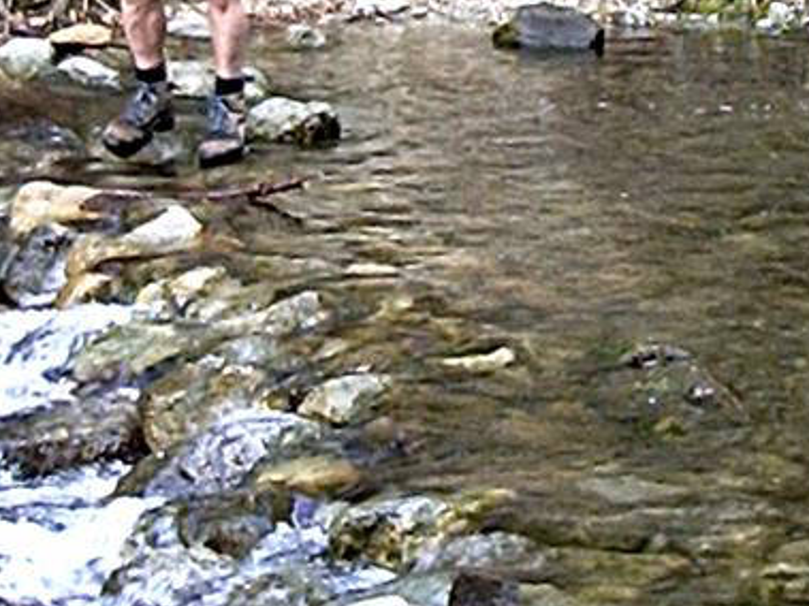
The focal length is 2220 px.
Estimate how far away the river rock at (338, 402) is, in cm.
560.0
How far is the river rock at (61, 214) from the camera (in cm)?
746.9
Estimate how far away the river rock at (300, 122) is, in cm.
854.7
